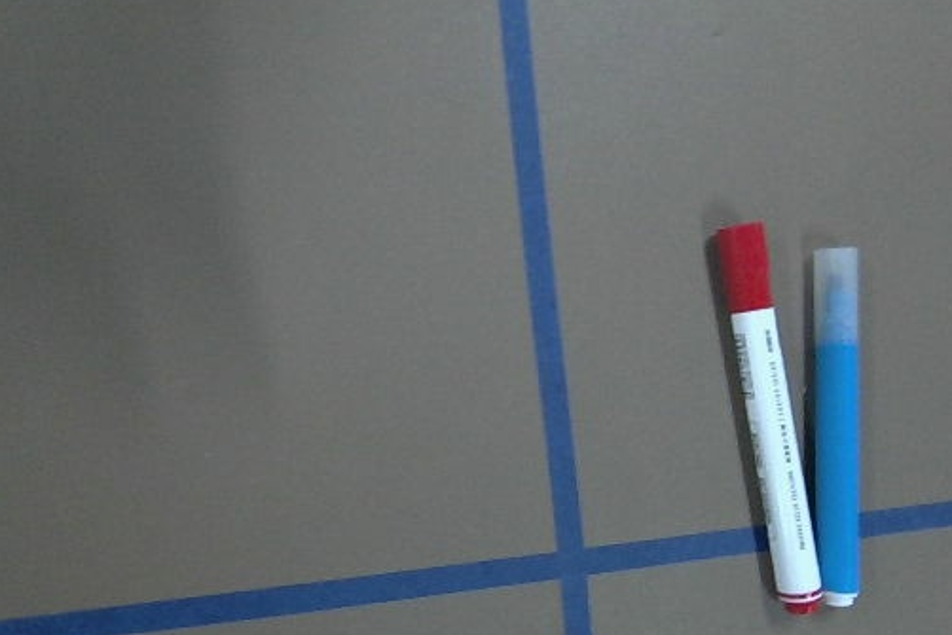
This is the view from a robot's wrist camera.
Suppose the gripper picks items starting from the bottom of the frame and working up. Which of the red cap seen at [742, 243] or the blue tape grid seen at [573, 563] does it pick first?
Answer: the blue tape grid
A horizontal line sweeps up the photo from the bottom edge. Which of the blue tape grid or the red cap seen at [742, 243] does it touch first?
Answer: the blue tape grid
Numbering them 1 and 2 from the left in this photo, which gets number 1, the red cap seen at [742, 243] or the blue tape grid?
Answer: the blue tape grid
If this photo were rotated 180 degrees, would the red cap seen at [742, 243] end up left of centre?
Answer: yes
